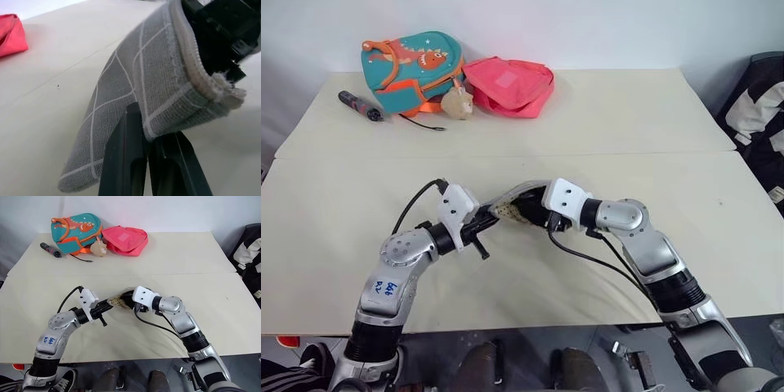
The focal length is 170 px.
estimated depth of pixel column 121, row 64: 5.3 in
pixel column 99, row 112 observed depth: 4.6 in
camera range to pixel column 233, row 57: 4.8 in
pixel column 236, row 71 distance from viewpoint: 5.2 in
